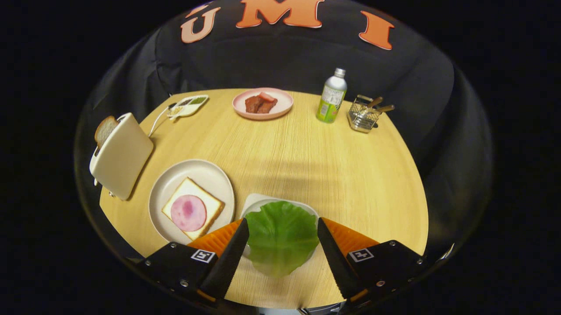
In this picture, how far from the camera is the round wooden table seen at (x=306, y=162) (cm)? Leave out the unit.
30.8
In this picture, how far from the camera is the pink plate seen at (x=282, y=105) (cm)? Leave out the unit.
44.6
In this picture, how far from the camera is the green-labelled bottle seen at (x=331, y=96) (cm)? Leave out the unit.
32.7
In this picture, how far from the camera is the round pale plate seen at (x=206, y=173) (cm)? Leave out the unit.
26.8
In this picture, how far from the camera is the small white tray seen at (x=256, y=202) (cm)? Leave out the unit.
24.1
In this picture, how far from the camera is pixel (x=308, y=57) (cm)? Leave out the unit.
41.6
